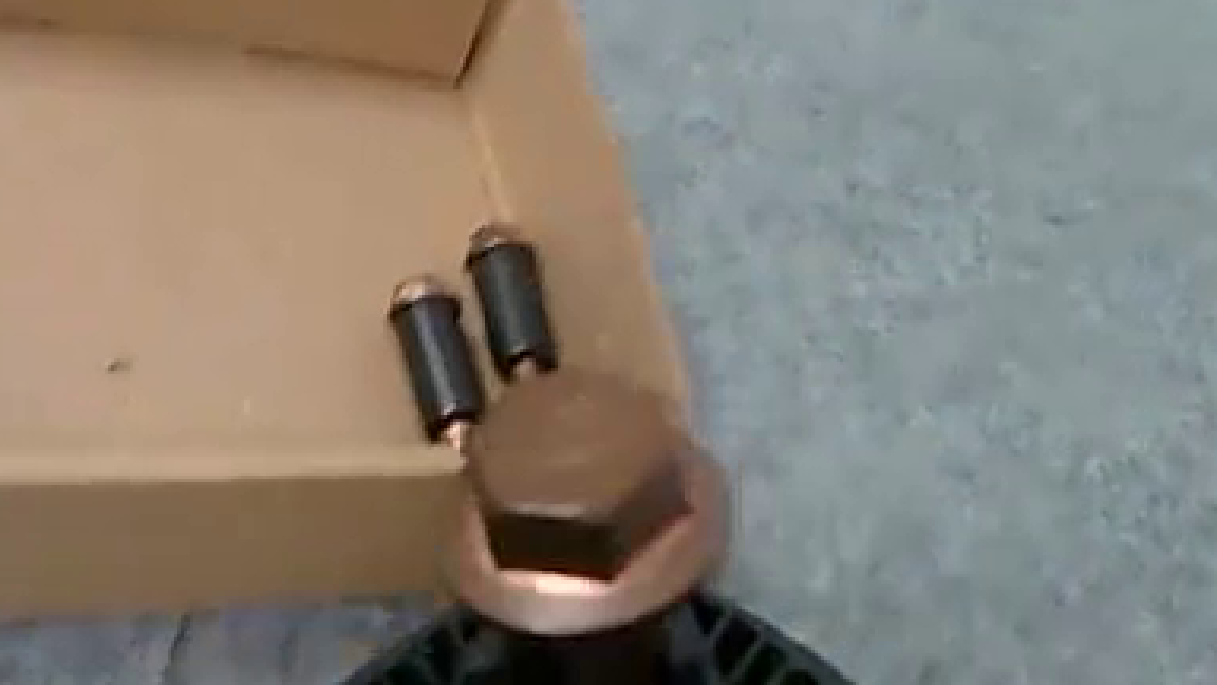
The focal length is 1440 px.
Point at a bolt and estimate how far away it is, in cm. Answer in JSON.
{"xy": [578, 480], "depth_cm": 11.2}
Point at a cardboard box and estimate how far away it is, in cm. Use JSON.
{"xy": [112, 122], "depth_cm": 42.5}
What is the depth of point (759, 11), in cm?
56.7
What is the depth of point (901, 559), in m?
0.422
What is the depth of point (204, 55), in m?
0.449
